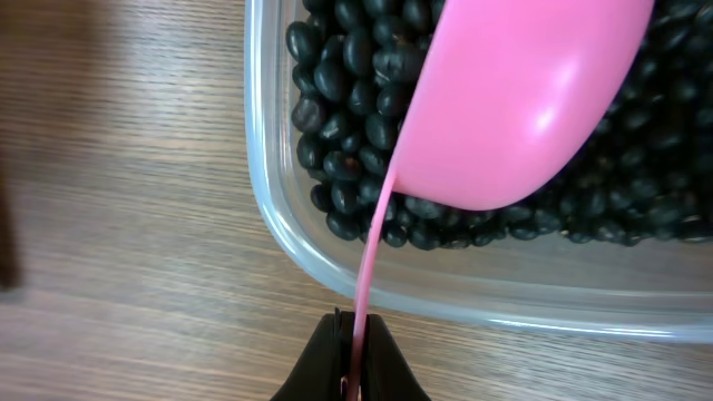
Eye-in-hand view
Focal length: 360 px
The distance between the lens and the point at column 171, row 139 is 6.7 in.
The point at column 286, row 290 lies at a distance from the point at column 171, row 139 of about 3.6 in.
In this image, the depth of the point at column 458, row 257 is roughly 6.7 in.
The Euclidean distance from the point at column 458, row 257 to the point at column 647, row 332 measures 3.2 in.
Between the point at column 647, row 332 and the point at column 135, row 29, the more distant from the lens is the point at column 135, row 29.
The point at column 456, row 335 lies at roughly 7.1 in from the camera.
